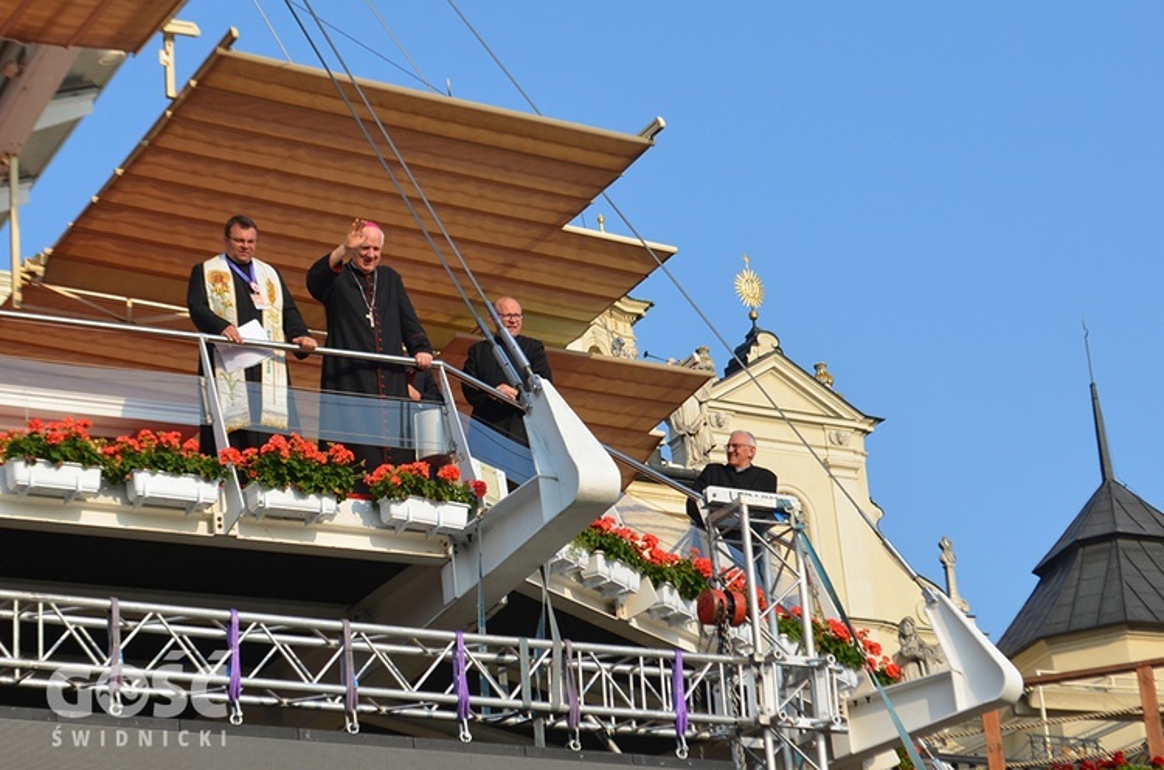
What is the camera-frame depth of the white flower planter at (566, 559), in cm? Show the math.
Edges: (550, 561), (588, 561)
True size parallel to the image plane ≈ 26.3 cm
Size in the image = 588 − 550 = 38 px
Focal length ≈ 2430 px
Distance = focal length × true size ÷ size in the image = 2430 × 26.3 ÷ 38 = 1681.8 cm
